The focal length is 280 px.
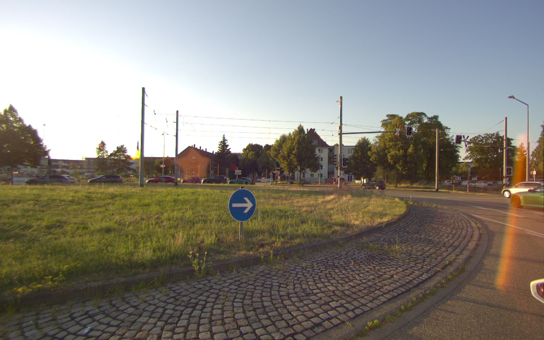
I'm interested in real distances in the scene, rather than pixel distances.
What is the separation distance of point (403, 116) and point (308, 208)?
154 ft

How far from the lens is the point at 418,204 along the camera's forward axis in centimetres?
1358

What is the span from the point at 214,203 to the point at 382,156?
4347 centimetres

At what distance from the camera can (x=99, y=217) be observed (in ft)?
22.8

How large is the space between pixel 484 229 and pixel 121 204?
36.4 feet

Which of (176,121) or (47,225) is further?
(176,121)

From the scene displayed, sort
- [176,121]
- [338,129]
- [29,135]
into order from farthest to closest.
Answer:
1. [29,135]
2. [176,121]
3. [338,129]

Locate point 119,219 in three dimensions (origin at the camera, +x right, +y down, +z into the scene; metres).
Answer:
(-3.66, 1.08, 6.60)

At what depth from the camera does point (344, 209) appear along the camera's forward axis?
31.0 feet

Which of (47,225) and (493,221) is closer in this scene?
(47,225)

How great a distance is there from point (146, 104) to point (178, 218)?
21.7 metres

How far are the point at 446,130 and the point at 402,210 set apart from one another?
58449 mm

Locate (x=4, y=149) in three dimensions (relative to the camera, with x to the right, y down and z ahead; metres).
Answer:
(-53.83, -4.32, 55.62)

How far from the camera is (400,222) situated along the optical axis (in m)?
8.20

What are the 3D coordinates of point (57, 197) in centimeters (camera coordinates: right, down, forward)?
(-816, 93, 1051)

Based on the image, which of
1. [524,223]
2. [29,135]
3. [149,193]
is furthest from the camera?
[29,135]

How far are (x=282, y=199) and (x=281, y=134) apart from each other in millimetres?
57813

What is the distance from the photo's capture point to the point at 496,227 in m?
8.29

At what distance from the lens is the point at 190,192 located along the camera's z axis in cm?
1438

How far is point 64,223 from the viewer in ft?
20.0

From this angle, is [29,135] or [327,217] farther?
[29,135]

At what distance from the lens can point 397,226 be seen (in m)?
7.47

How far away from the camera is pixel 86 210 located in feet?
26.5
